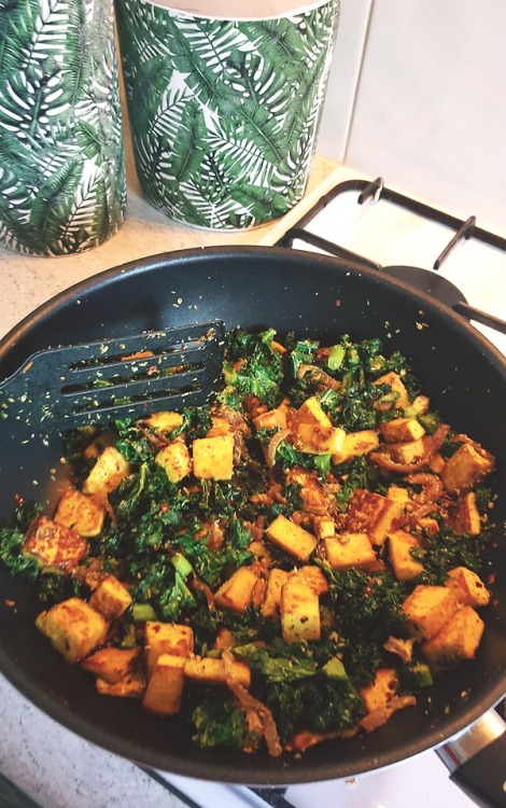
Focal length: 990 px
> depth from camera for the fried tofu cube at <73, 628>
Close to 42.9 centimetres.
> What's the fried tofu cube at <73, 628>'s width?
Roughly 2.6 centimetres.
